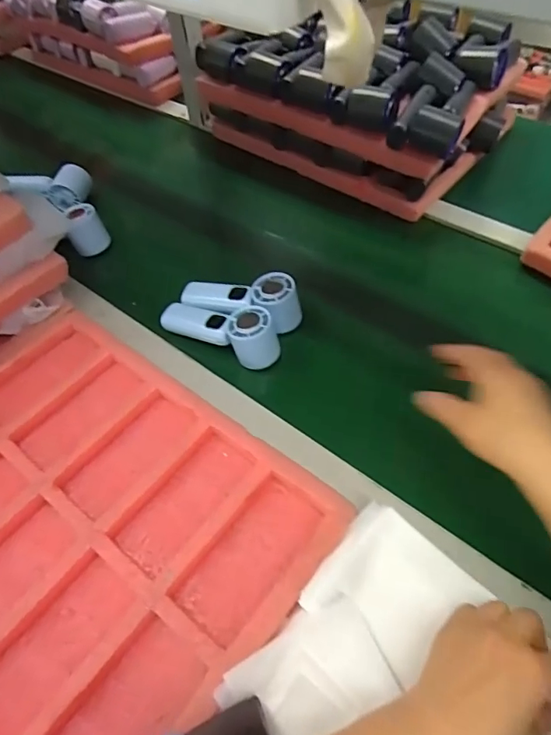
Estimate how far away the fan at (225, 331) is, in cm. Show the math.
Opposite edges: (170, 304), (280, 356)
Real span ~ 14.8 cm
Apparent span = sqrt((280 - 170)**2 + (356 - 304)**2) = 122 px
Focal length ~ 480 px
Distance from the camera = focal length * real span / apparent span = 480 * 14.8 / 122 = 58.2 cm
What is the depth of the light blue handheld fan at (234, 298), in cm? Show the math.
Opposite edges: (187, 283), (302, 321)
Real span ~ 15.0 cm
Apparent span = sqrt((302 - 187)**2 + (321 - 283)**2) = 121 px
Distance from the camera = focal length * real span / apparent span = 480 * 15.0 / 121 = 59.5 cm
